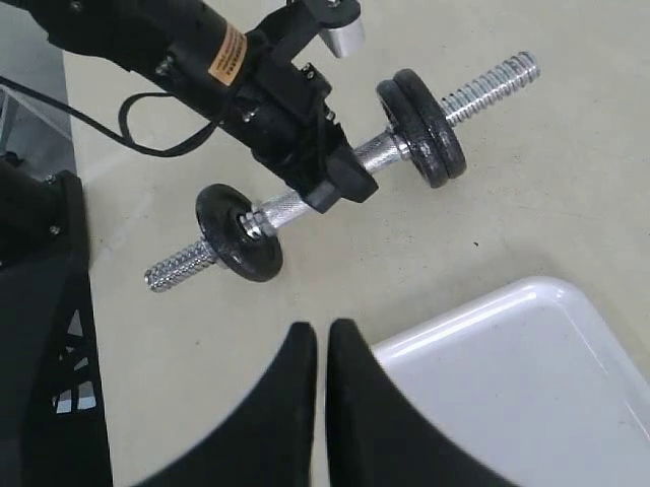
Operator: How far is the orange-yellow sticker located at (230,55) from me, looking through this camera? Round it. Use a full sentence.
Robot: Looking through the camera, the orange-yellow sticker located at (230,55) is about 0.28 m away.
Operator: What's the depth to the point at (113,233)? Round it. Use a full sentence.
Robot: The point at (113,233) lies at roughly 0.53 m from the camera.
Operator: How far away does the point at (640,440) sit from the point where this was shot? Round it. Tell me briefly.
Robot: The point at (640,440) is at a depth of 0.31 m.
Operator: Hey, which is nearer the camera, the point at (274,181) or the point at (428,131)? Use a full sentence.
Robot: Of the point at (274,181) and the point at (428,131), the one in front from the camera's view is the point at (428,131).
Operator: Guess how far the point at (595,175) is from the lens. Round it. Tell me briefly.
Robot: The point at (595,175) is at a depth of 0.40 m.
Operator: Estimate the distance from the camera to the point at (380,129). Round it. Use a full sentence.
Robot: The point at (380,129) has a depth from the camera of 0.49 m.
Operator: Depth to the point at (576,422), please. Round it. Use a full sentence.
Robot: The camera is separated from the point at (576,422) by 0.32 m.
Operator: Could you tell me how far apart the point at (274,181) and the orange-yellow sticker located at (230,55) really are? Round it. Reply in plain English.
Robot: Straight-line distance, the point at (274,181) to the orange-yellow sticker located at (230,55): 0.22 m.
